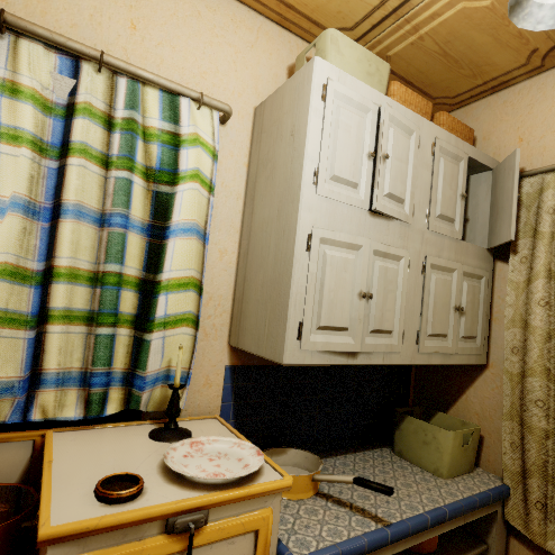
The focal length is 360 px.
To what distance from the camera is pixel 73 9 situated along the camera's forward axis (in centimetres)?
135

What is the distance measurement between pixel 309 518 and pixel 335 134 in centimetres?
141

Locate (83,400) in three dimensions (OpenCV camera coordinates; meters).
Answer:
(-0.68, 0.43, 1.28)

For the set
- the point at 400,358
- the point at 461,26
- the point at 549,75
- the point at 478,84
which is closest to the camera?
the point at 400,358

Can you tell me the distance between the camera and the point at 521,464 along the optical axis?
162 centimetres

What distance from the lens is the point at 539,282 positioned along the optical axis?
1.66 metres

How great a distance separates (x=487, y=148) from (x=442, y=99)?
43 centimetres

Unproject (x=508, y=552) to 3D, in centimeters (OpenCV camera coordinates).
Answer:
(114, 135, 171)

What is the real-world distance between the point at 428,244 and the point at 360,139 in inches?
23.0

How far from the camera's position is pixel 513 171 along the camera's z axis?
1679mm

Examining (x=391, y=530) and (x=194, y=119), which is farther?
(x=194, y=119)

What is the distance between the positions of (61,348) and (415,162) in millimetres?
1575

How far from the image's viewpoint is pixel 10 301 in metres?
1.18

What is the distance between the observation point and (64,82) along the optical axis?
129 cm

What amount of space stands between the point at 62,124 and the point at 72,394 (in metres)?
0.95

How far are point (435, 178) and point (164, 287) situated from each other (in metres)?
1.29

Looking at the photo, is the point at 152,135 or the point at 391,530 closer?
the point at 391,530

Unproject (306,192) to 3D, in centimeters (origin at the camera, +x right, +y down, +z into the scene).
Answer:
(10, -30, 128)

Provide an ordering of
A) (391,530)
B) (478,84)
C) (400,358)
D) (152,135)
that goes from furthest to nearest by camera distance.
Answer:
(478,84), (400,358), (152,135), (391,530)

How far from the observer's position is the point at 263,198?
1.53 meters

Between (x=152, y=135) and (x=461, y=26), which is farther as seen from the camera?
(x=461, y=26)

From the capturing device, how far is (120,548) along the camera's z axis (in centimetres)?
81

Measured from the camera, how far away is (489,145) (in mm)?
2072
